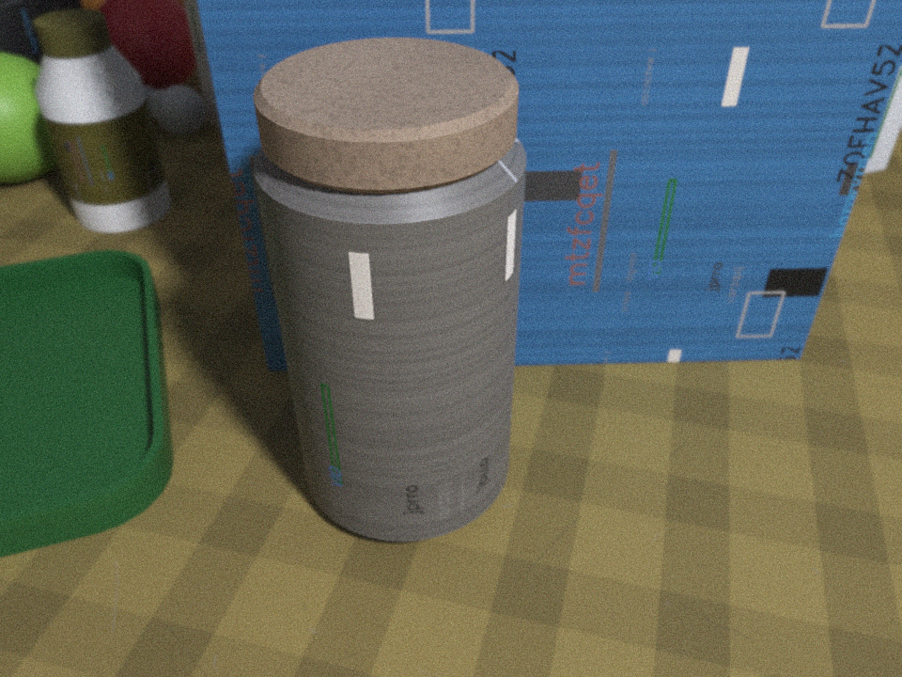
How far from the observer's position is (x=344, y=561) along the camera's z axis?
0.814 feet

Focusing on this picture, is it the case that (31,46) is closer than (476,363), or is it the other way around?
(476,363)

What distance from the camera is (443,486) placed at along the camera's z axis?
235mm

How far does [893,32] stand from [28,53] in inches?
18.03

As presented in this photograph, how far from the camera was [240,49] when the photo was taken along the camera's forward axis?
0.787 feet

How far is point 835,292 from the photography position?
359 millimetres

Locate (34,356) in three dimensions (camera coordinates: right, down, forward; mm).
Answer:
(-167, 7, 322)

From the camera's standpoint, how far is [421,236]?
0.593 ft

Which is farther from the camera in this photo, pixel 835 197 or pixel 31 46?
pixel 31 46

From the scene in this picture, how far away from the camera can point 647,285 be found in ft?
0.976

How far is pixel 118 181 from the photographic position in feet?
1.276

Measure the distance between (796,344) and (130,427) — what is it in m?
0.256

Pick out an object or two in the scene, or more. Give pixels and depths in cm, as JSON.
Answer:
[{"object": "bulb", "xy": [177, 108], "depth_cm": 47.3}, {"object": "ball", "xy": [152, 39], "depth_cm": 50.2}]

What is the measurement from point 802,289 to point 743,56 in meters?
0.097

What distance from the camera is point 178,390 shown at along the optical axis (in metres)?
0.310

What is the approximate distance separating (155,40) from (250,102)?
0.303 m

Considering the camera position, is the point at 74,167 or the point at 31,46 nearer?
the point at 74,167

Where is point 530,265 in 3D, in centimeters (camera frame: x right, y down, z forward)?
(2.9, -2.6, 29.1)
